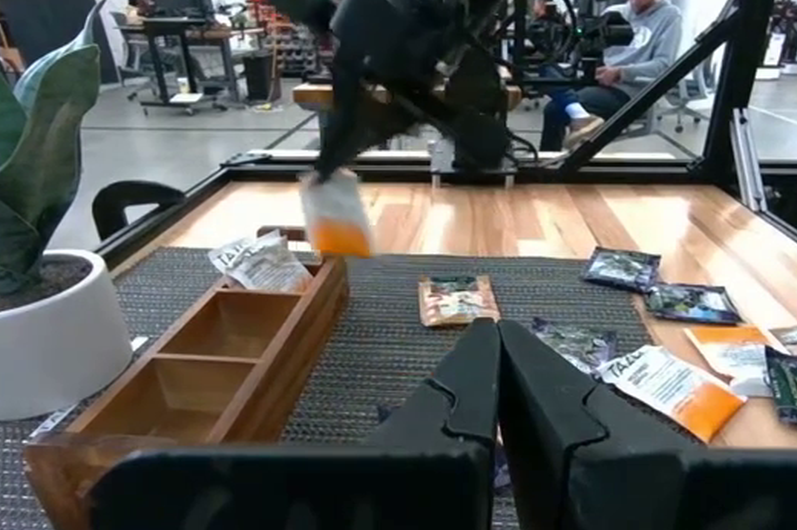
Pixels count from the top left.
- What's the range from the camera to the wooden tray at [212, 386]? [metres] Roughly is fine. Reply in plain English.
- From the viewpoint of this photo, the wooden tray is 0.31 meters away.
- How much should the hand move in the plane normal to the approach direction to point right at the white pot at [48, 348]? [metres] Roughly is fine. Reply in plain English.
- To line the gripper up with the white pot at [48, 348] in its own frame, it should move 0.26 meters to the left and 0.10 meters down.
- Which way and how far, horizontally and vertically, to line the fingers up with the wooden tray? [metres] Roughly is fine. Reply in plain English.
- Before approaching the wooden tray, the arm must first move 0.16 meters to the left and 0.12 meters down.
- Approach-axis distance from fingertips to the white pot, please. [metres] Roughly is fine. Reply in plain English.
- Projected onto the approach axis, the distance from the fingertips to the white pot comes to 0.17 meters.
